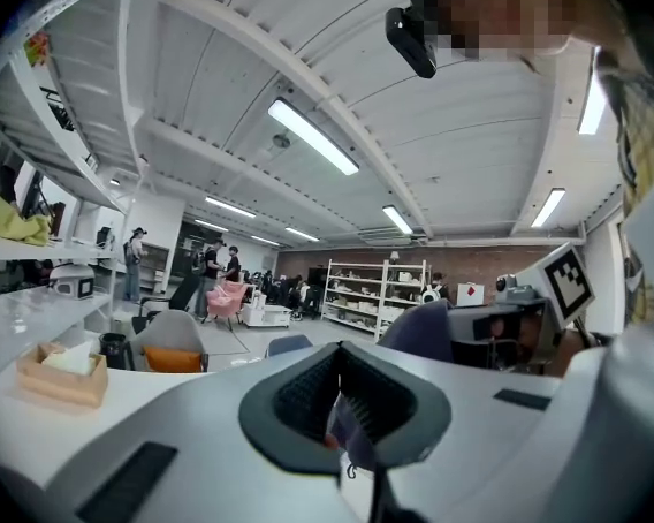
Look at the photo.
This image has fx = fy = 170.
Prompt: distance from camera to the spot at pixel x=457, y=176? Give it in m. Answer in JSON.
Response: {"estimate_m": 2.04}

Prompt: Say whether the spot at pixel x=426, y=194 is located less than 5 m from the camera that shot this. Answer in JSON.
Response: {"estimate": true}

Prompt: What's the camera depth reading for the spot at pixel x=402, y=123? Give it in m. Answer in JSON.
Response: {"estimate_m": 1.51}

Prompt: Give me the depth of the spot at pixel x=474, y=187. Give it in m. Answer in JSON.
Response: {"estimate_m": 2.10}

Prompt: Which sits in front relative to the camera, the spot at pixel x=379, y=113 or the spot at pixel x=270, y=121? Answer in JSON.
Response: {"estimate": "spot at pixel x=379, y=113"}

